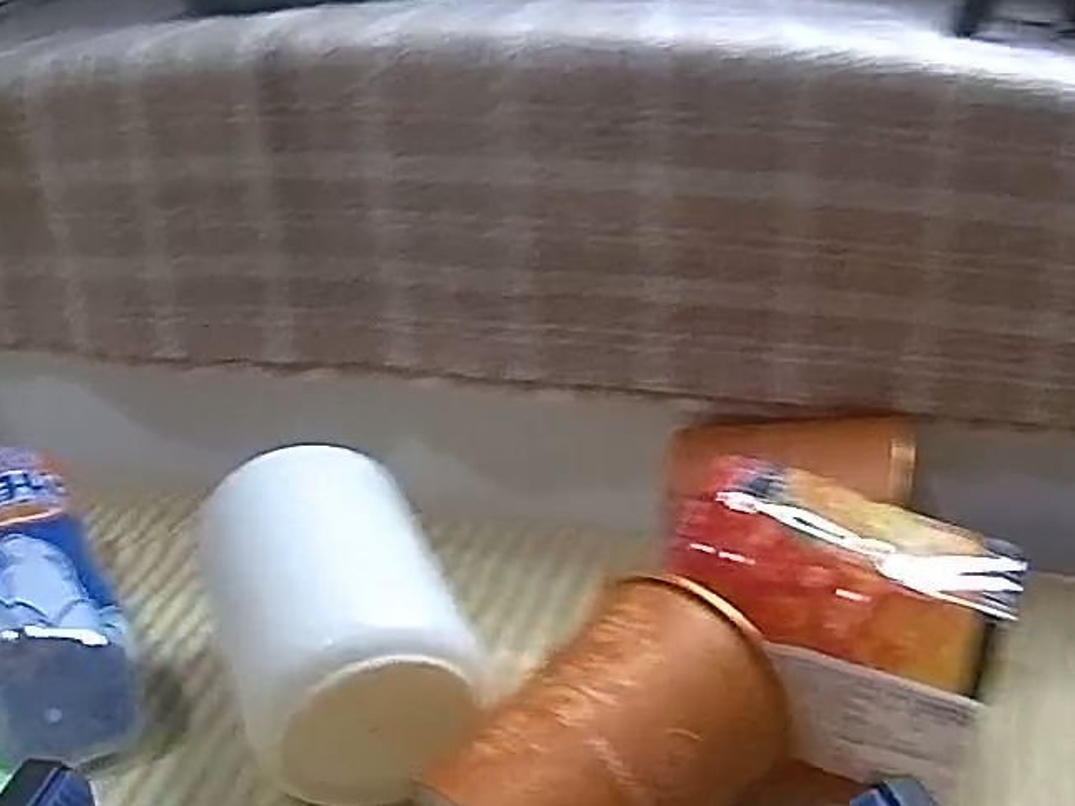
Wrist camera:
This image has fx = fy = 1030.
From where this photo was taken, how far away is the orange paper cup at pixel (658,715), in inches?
9.6 in
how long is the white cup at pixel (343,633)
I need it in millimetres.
114 mm
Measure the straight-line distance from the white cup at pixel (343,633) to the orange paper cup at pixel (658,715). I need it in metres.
0.083 m
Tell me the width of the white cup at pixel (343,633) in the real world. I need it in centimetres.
6.5 cm
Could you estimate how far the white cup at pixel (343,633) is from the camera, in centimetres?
26.3 cm
